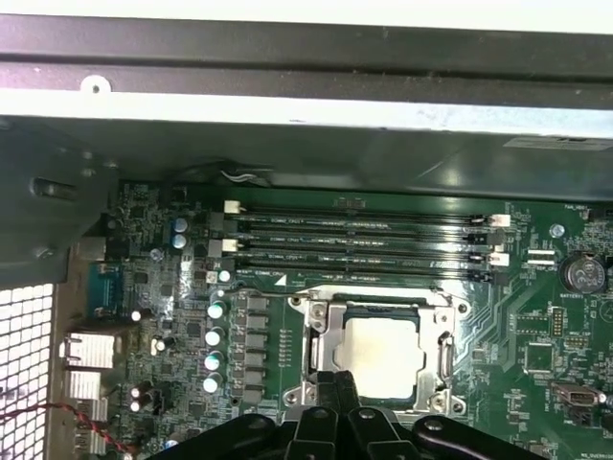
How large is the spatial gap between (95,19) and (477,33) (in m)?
0.07

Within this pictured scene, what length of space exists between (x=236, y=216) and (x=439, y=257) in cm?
11.6

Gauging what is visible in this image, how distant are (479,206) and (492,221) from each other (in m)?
0.02

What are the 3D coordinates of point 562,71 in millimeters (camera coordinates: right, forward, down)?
(46, 67, -29)

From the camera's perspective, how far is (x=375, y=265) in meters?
0.21

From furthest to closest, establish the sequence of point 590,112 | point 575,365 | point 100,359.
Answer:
point 575,365, point 100,359, point 590,112

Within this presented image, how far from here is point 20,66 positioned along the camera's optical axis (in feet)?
0.23

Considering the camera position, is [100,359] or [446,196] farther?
[446,196]

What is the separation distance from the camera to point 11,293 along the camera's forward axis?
15.7cm

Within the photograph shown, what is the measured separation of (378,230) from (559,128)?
0.486 feet

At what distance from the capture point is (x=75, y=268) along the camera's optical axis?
0.20 metres

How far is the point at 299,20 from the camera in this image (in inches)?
2.64

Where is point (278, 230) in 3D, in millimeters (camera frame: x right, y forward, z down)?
(-16, 216, -2)

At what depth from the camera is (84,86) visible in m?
0.07

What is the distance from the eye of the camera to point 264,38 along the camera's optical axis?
0.222 feet

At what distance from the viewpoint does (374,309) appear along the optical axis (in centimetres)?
21.0

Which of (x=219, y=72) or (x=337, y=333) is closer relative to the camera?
(x=219, y=72)

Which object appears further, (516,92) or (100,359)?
(100,359)

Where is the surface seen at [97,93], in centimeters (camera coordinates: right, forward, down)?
(-3.9, 7.0, -2.6)

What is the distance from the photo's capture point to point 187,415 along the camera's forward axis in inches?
8.49

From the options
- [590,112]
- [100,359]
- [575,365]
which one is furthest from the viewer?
[575,365]

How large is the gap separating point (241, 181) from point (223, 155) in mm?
51

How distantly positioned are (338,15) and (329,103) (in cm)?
1.5
